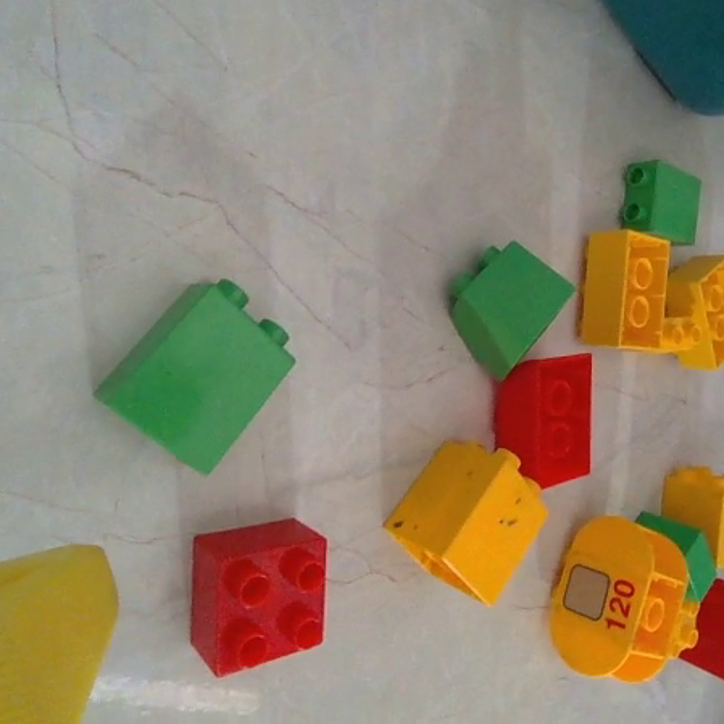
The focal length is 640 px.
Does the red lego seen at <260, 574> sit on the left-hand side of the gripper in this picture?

Yes

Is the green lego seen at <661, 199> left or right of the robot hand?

Right

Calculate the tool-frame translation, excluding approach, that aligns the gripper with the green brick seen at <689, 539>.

Right 12.2 centimeters, down 13.8 centimeters

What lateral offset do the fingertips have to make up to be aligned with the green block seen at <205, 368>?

Left 5.5 centimeters

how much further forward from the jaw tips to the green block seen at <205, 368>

About 7.0 centimeters

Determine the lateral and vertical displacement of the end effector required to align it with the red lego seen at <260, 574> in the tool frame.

Left 4.3 centimeters, down 5.2 centimeters

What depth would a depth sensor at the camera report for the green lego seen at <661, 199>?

About 27.9 centimeters

